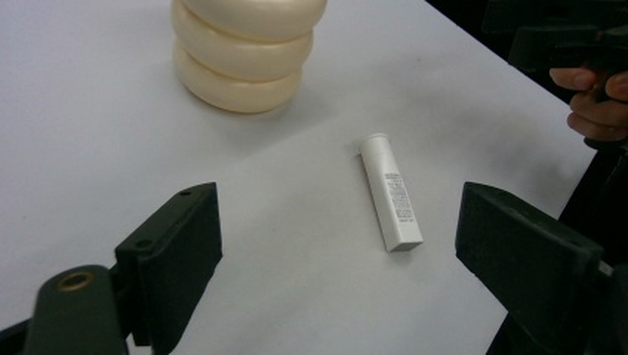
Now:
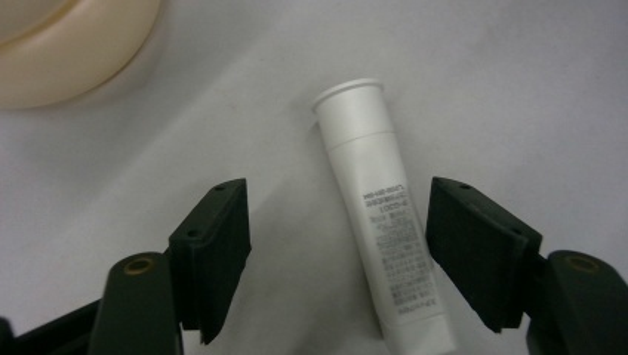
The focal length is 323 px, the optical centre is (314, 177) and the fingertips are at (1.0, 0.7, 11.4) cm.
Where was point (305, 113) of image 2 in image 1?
[349, 150]
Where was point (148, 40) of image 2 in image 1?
[280, 104]
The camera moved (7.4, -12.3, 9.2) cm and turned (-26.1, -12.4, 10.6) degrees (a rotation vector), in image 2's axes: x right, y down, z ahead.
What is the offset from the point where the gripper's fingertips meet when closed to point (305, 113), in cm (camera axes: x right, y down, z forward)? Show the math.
In image 1: (349, 150)
Lens distortion: small
Corrected for the turn = (349, 150) rotated by (26.1, 12.4, -10.6) degrees = (413, -38)
Parallax in y = -38 - 113 = -151 px
Pixels from centre = -38 - 177 = -215 px
Depth = (focal length * move down - pixels from centre * move ahead) / parallax = (323 * (-12.3) - (-215) * 9.2) / (-151) = (-3972.9 - (-1978)) / (-151) = -1994.9 / (-151) = 13.2 cm
Right of the camera = (x - centre x) * depth / focal length = (305 - 314) * 13.2 / 323 = -0.4 cm
Down from the camera = (y - centre y) * depth / focal length = (113 - 177) * 13.2 / 323 = -2.6 cm
Offset = (right, down, depth) - fingertips = (-0.4, -2.6, 13.2) - (1.0, 0.7, 11.4) = (-1.4, -3.3, 1.8) cm
Between the fingers? no
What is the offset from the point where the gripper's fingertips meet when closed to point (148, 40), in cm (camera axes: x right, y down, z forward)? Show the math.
In image 1: (280, 104)
Lens distortion: small
Corrected for the turn = (280, 104) rotated by (26.1, 12.4, -10.6) degrees = (319, -79)
Parallax in x = 319 - 148 = 171 px
Pixels from centre = 319 - 314 = 5 px
Depth = (focal length * move right - pixels from centre * move ahead) / parallax = (323 * 7.4 - 5 * 9.2) / 171 = (2390.2 - 46) / 171 = 2344.2 / 171 = 13.7 cm
Right of the camera = (x - centre x) * depth / focal length = (148 - 314) * 13.7 / 323 = -7.0 cm
Down from the camera = (y - centre y) * depth / focal length = (40 - 177) * 13.7 / 323 = -5.8 cm
Offset = (right, down, depth) - fingertips = (-7.0, -5.8, 13.7) - (1.0, 0.7, 11.4) = (-8.0, -6.5, 2.3) cm
Between the fingers? no
